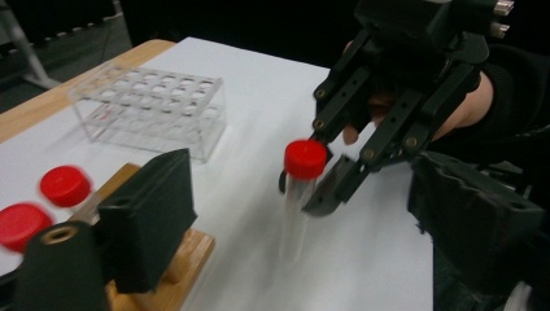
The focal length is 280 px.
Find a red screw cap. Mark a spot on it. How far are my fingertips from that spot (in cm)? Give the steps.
Where the fingertips would meet: pixel (300, 172), depth ≈ 11.2 cm
Red screw cap: pixel (65, 184), depth ≈ 14.1 cm
Ahead = object depth - fingertip depth = 14.1 - 11.2 = 2.9 cm
Right of the fingertips ≈ -11.6 cm
Down from the fingertips ≈ 0.8 cm
Distance = sqrt(ahead^2 + right^2 + down^2) = sqrt(2.9^2 + (-11.6)^2 + 0.8^2) = 12.0 cm
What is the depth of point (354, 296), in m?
0.236
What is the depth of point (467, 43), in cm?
15.4
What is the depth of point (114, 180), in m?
0.202
